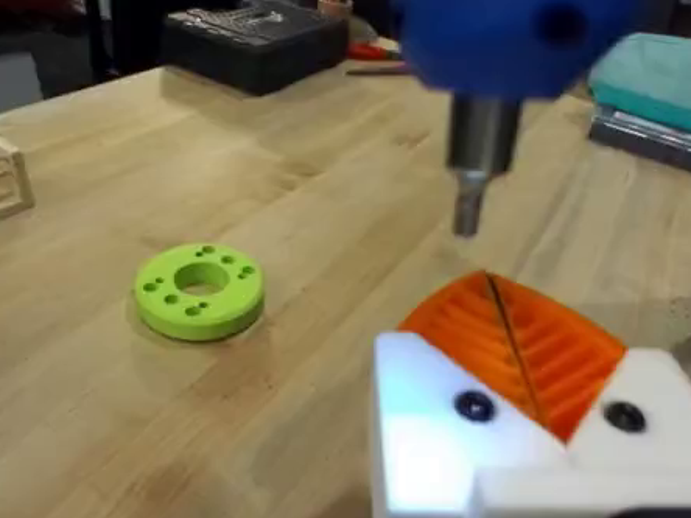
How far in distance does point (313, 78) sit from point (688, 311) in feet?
1.816

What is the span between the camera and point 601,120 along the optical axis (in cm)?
75.1

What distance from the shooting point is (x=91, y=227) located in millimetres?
464

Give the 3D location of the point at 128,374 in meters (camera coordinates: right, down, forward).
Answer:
(-0.134, 0.071, 0.350)

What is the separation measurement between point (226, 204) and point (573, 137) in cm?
49.3

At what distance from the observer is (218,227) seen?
488 millimetres

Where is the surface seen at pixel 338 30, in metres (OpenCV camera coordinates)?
(-0.010, -0.334, 0.834)

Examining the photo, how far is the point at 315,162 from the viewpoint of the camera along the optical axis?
608 mm

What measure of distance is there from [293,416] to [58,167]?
13.86 inches

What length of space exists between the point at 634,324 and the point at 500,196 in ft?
0.653

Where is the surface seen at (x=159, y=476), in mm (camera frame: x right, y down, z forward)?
(-98, 116, 299)

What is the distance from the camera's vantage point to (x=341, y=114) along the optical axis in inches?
28.20

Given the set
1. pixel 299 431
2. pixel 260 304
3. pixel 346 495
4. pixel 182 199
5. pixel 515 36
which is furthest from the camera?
pixel 182 199

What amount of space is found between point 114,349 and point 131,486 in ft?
0.330

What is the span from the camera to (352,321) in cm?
41.6

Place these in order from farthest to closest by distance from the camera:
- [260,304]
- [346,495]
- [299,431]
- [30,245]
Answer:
[30,245] > [260,304] > [299,431] > [346,495]

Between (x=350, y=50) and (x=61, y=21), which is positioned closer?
(x=350, y=50)

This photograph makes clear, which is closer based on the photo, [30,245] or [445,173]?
[30,245]

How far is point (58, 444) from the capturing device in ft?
1.005

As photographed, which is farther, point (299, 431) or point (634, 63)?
point (634, 63)

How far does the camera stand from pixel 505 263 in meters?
0.504

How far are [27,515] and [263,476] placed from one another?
11.5 cm

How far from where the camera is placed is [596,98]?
783 millimetres
